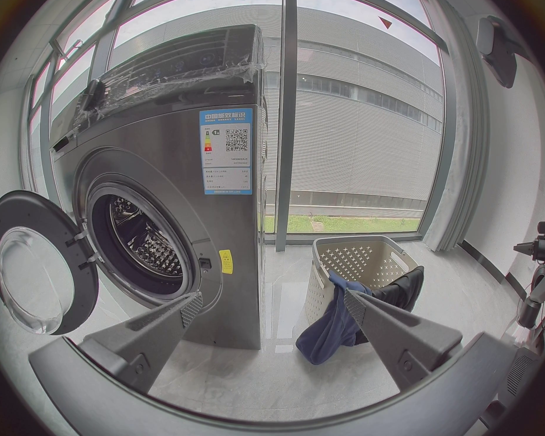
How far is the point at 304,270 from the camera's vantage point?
2.917 ft

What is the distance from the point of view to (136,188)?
20.4 cm

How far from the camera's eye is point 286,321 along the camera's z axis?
0.59 m

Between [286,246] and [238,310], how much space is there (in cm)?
79.3

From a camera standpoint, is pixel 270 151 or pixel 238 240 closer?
pixel 238 240

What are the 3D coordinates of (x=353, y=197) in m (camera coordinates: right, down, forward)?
(0.611, -0.155, 1.065)

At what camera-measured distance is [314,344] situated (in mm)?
378

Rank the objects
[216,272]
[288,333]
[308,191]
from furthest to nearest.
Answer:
[308,191] → [288,333] → [216,272]

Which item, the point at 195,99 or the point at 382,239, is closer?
the point at 195,99

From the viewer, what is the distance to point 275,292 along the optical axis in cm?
74.3

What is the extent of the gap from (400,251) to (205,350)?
864mm

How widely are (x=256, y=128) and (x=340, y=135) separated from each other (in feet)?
3.08

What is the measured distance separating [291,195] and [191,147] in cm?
90.9

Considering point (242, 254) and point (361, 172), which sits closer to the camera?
point (242, 254)

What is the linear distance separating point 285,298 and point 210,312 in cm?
46.0

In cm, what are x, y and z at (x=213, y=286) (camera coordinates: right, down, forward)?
(-12.4, 14.5, 29.1)

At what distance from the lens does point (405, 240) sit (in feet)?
3.82

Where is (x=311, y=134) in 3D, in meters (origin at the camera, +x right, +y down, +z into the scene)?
(0.247, -0.519, 0.863)

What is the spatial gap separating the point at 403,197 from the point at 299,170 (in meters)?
0.99

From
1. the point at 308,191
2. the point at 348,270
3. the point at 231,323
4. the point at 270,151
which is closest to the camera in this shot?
the point at 231,323

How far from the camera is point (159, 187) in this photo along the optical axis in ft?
0.66

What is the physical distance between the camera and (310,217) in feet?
3.68

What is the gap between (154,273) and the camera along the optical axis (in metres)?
0.39
